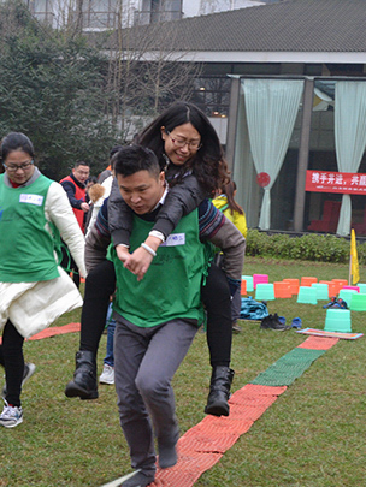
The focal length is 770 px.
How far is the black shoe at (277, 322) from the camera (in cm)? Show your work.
Edges: (260, 326), (290, 327)
True size across the line of sight: about 36.8 cm
Apparent size = sqrt((290 - 260)^2 + (327 - 326)^2) = 30 px
Depth = focal length * true size / apparent size = 770 * 36.8 / 30 = 944.5 cm
